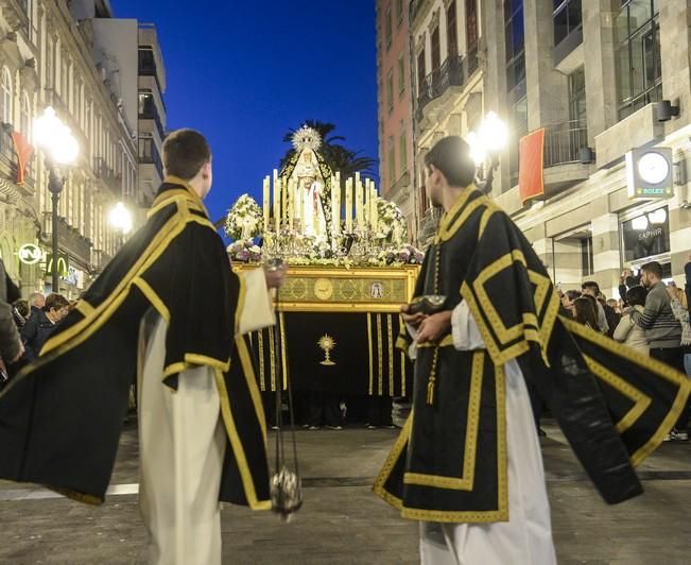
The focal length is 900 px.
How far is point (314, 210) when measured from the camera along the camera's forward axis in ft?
34.7

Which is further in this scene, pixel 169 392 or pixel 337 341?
pixel 337 341

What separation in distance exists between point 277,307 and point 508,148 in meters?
19.5

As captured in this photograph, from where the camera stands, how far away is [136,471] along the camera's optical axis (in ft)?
25.2

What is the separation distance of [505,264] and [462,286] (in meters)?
0.19

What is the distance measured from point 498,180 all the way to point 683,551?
18638mm

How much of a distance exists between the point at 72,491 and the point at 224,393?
2.46 feet

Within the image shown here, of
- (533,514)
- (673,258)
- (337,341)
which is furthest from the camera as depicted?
(673,258)

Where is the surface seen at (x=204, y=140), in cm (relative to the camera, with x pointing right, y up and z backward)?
(-62, 62, -395)

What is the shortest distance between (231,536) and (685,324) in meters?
5.96

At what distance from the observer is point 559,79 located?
20.3 m

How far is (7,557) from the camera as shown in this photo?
15.8 ft

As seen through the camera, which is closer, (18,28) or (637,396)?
(637,396)

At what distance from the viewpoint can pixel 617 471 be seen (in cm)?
358

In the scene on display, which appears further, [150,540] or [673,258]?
[673,258]

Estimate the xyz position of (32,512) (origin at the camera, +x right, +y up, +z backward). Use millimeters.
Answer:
(-2077, -1525, -5973)

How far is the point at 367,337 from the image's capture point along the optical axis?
385 inches

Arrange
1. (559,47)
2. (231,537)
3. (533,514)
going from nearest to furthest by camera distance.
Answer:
(533,514)
(231,537)
(559,47)

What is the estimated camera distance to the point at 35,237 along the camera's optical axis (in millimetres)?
25641

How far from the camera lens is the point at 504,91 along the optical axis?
23250 millimetres

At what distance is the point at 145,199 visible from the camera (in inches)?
2277

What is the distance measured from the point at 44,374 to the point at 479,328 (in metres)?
1.75

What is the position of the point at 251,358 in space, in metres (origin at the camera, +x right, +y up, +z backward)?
(-0.41, -0.33, -3.92)
